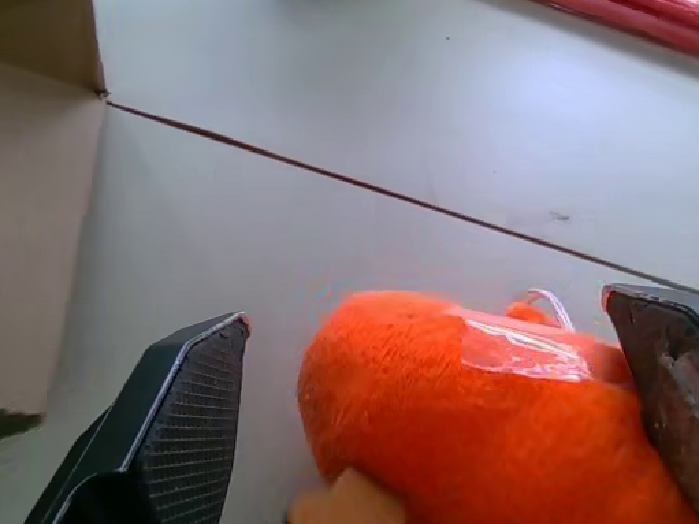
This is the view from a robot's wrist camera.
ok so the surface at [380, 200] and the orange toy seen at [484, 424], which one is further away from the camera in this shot the surface at [380, 200]
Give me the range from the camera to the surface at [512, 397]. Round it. 9 cm
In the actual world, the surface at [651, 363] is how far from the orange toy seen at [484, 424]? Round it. 3 cm
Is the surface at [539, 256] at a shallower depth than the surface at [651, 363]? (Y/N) N
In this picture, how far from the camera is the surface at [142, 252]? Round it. 15 cm
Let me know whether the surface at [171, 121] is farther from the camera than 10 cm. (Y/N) Y
